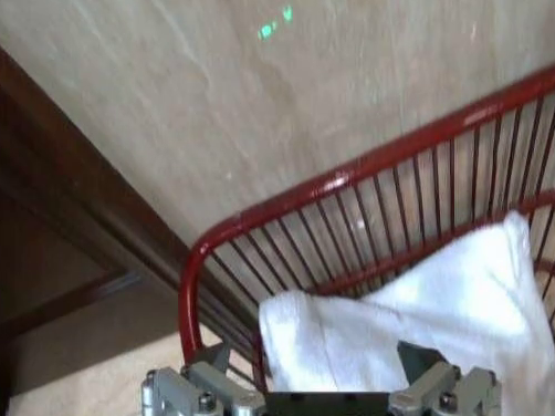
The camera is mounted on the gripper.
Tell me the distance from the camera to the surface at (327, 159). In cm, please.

33.8

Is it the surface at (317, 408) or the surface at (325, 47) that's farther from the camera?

surface at (325, 47)

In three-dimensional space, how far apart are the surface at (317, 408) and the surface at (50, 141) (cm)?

26.4

